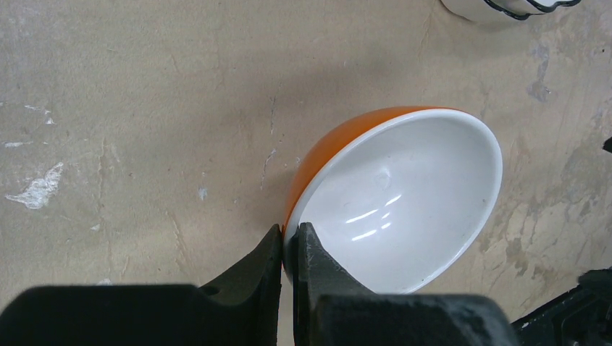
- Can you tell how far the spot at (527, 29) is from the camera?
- 30.1 cm
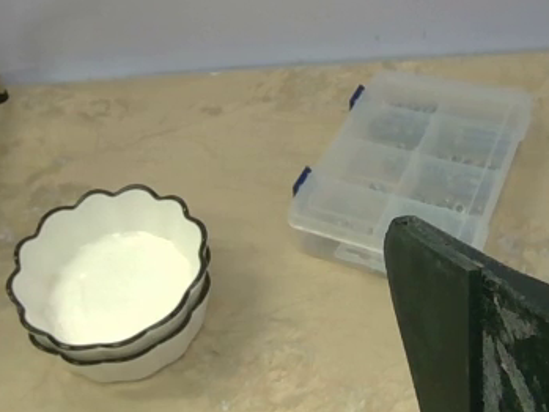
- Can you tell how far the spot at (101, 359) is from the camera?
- 43.3 cm
